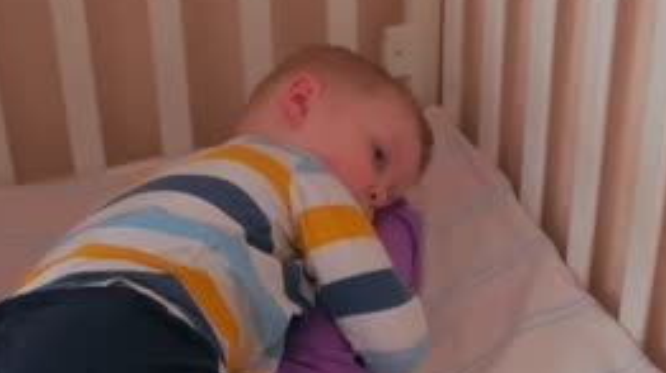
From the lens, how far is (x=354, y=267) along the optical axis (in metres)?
1.22

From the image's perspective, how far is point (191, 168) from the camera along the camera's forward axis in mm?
1247

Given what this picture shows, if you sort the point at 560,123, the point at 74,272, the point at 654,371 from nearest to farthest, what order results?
the point at 74,272, the point at 654,371, the point at 560,123

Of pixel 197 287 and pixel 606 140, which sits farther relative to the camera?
pixel 606 140

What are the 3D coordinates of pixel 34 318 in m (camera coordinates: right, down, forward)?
(-0.25, 0.11, 1.00)

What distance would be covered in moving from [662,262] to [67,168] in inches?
34.2

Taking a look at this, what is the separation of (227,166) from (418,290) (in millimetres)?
333

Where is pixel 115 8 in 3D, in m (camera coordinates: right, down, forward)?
(-0.30, -0.24, 1.66)

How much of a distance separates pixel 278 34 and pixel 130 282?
0.77 m

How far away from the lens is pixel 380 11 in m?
1.79

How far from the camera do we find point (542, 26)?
147cm

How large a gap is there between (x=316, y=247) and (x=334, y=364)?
5.0 inches

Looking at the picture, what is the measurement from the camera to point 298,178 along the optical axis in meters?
1.24

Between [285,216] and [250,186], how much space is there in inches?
2.0

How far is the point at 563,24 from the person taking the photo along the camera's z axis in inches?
57.7

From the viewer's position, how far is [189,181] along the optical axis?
1.21m

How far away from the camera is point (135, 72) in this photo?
67.3 inches

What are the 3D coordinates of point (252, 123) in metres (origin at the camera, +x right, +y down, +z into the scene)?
(-0.09, -0.07, 1.38)

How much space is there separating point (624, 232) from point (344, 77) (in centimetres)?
39

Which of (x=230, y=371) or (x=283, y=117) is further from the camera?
(x=283, y=117)

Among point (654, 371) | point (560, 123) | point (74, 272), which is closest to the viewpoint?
point (74, 272)

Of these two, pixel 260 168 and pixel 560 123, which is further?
pixel 560 123

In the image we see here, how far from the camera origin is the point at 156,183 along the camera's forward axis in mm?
1232
